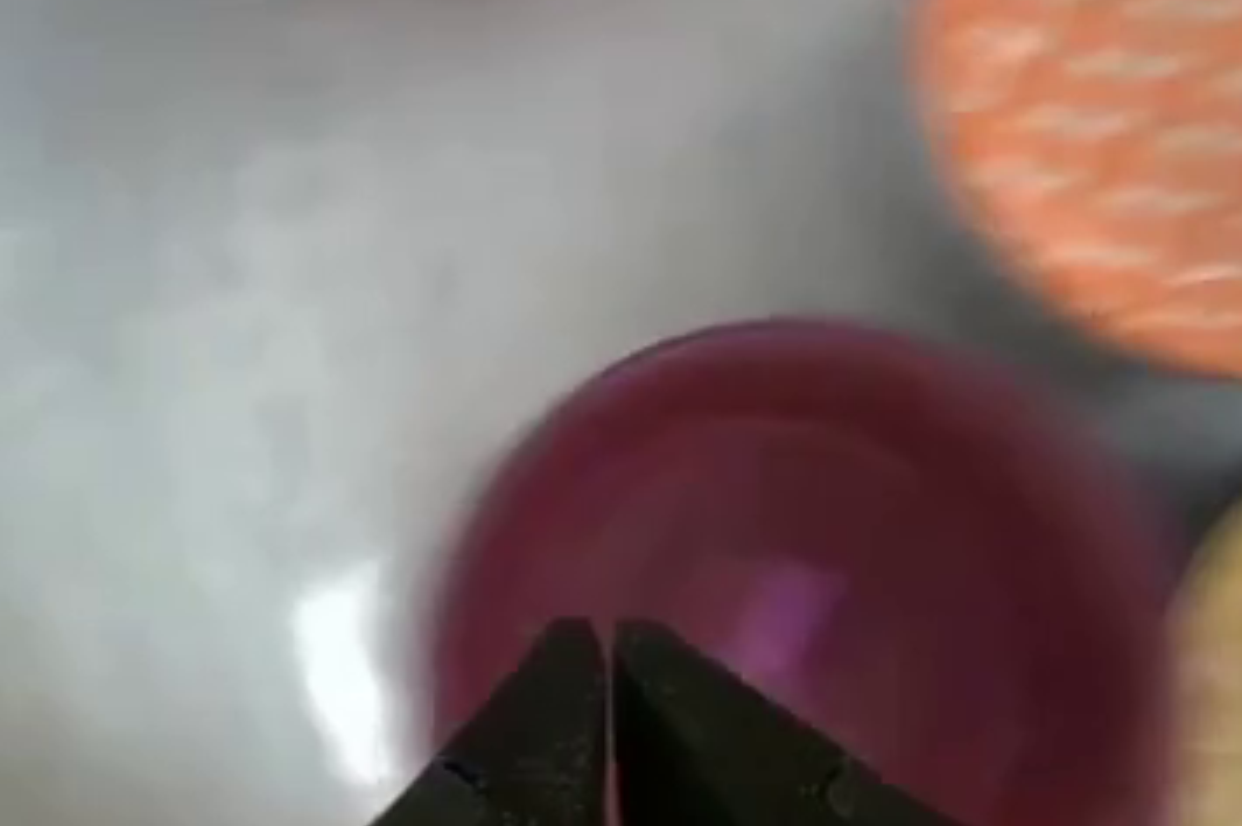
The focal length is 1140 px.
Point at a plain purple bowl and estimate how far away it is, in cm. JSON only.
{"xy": [795, 491], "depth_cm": 23.9}
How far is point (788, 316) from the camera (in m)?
0.241
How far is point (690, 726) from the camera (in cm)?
8.0
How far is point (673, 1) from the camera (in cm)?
24.8
